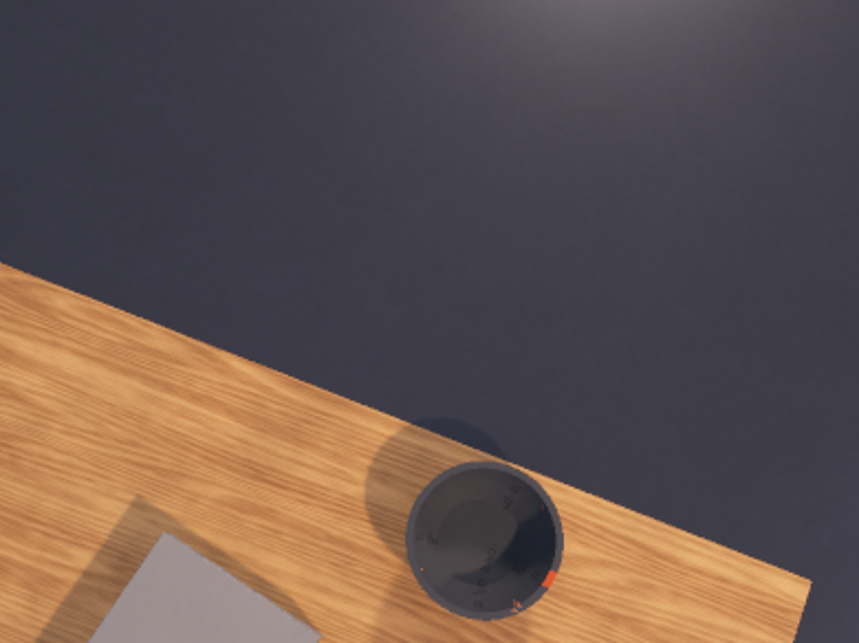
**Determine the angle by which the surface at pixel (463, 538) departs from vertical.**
approximately 90 deg

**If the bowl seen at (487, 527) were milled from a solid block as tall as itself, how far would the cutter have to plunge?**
approximately 2.8 centimeters

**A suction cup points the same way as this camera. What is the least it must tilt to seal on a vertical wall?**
approximately 75 deg

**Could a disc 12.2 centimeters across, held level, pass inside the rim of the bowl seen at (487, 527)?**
no

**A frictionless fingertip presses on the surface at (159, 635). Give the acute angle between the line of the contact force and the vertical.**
approximately 0 deg

